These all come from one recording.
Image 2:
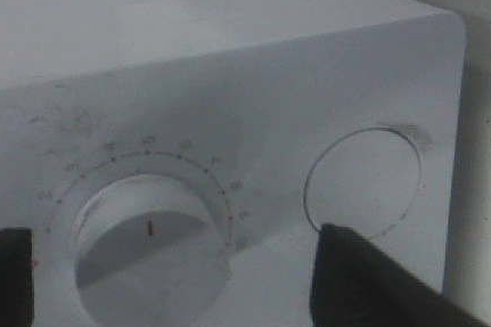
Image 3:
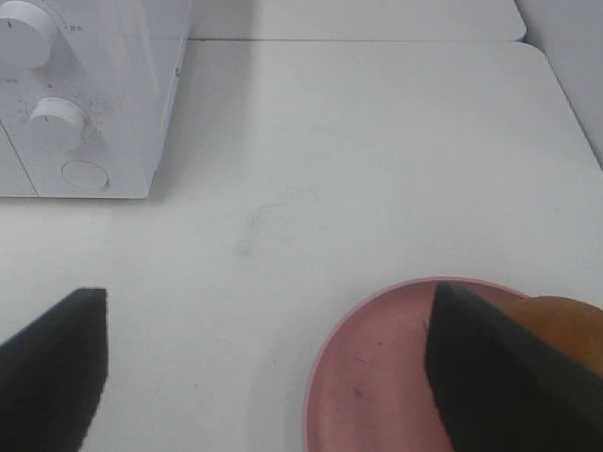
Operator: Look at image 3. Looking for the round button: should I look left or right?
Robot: Left
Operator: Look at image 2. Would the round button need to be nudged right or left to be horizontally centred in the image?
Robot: Left
